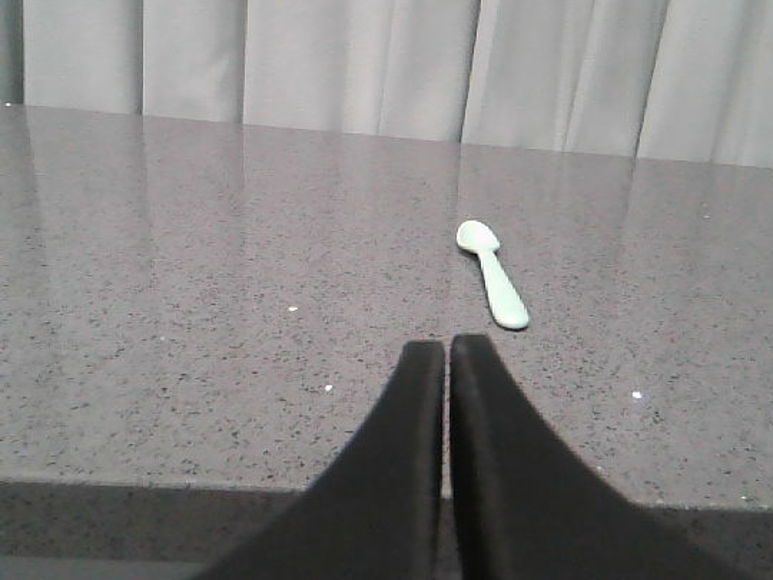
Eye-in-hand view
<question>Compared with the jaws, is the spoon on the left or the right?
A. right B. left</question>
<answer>A.</answer>
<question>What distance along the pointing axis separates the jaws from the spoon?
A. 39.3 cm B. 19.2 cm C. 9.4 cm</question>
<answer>A.</answer>
